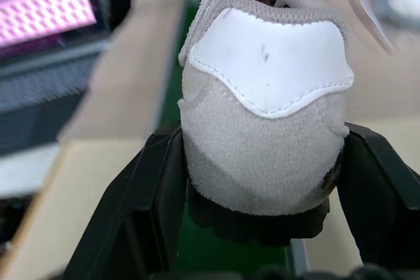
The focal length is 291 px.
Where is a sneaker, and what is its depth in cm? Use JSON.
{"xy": [264, 99], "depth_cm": 7.6}
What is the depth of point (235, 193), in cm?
8.2
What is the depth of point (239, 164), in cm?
7.9
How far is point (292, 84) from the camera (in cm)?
7.6
